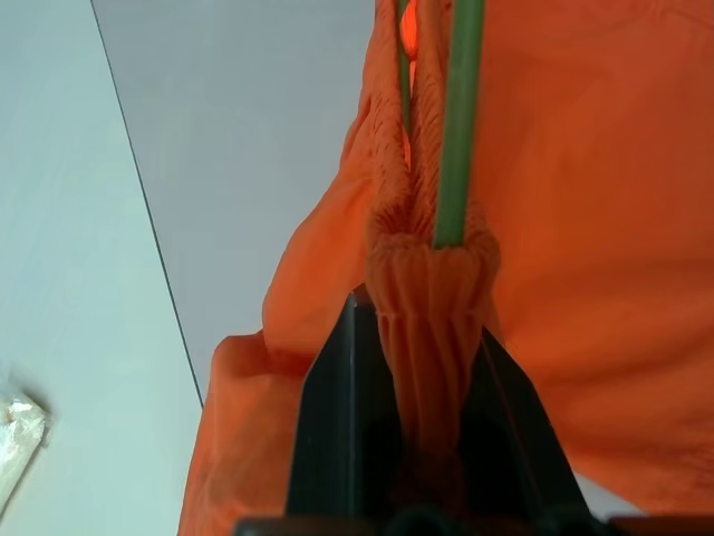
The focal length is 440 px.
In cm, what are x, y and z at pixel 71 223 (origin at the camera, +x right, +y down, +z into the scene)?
(-22.9, -3.6, 35.6)

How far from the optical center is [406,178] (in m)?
0.073

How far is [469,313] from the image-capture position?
62 mm

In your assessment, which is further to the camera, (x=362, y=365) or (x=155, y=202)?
(x=155, y=202)

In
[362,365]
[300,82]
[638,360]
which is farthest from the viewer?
[300,82]

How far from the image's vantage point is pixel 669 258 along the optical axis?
191mm

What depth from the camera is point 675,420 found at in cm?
17.5

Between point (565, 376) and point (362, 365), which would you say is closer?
point (362, 365)

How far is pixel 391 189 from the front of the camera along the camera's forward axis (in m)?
0.072

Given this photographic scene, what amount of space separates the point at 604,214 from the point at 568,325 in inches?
2.16

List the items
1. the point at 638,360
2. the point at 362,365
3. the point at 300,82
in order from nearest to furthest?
1. the point at 362,365
2. the point at 638,360
3. the point at 300,82

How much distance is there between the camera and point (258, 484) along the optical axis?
8.4cm

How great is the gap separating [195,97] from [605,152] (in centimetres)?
27.6

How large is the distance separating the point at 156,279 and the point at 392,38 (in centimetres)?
27.3

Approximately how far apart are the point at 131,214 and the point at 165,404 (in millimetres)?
145

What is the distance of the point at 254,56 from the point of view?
314mm

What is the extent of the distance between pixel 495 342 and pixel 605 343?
0.152 metres

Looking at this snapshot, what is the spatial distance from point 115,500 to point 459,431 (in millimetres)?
334

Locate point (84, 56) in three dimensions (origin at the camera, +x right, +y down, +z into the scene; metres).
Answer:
(-0.232, -0.183, 0.375)

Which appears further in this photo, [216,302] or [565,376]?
[216,302]

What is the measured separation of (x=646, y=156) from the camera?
0.653ft

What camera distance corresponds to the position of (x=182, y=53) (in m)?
0.338

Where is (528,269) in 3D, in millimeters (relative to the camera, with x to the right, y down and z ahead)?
(83, 1, 207)
